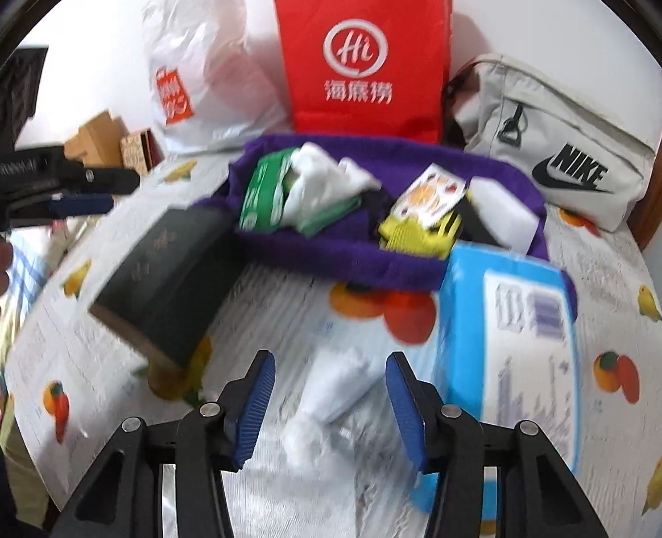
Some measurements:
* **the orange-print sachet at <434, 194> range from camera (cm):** 22.1
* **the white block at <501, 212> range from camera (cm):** 18.8
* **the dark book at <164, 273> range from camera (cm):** 16.0
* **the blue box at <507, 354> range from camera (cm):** 11.2
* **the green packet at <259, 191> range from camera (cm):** 27.4
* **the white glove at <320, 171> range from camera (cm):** 24.0
